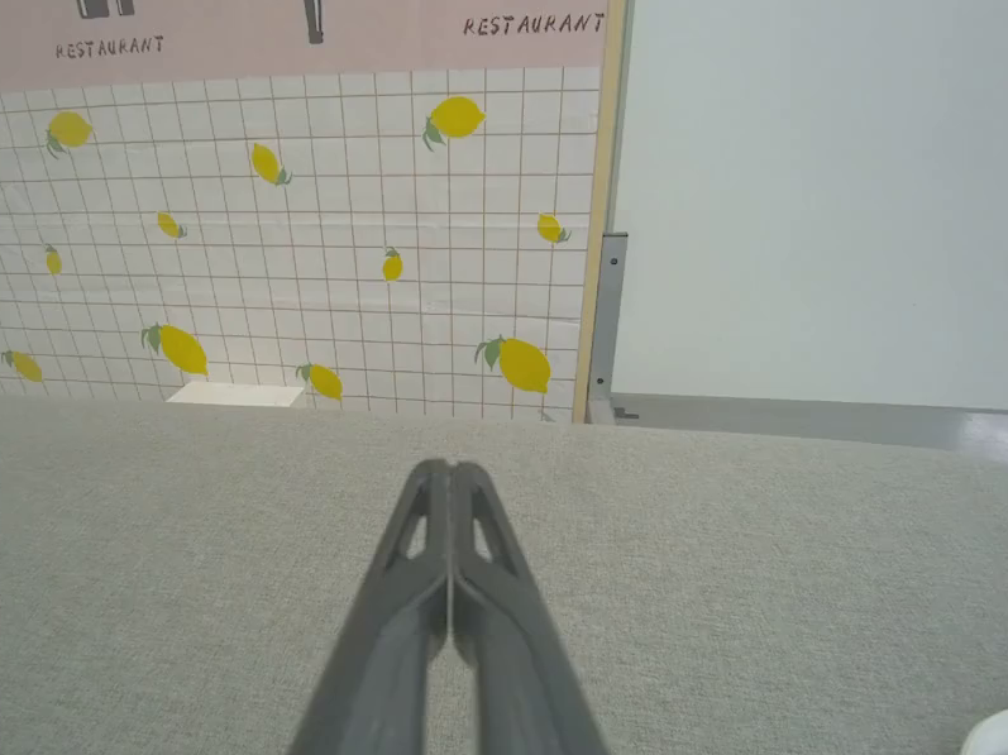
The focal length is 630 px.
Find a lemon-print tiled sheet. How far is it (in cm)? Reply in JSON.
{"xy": [199, 234], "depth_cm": 99.1}
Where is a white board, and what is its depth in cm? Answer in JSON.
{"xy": [923, 215], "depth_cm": 95.0}
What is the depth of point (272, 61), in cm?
85.4
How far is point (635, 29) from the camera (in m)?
0.910
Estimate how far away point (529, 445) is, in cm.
46.0
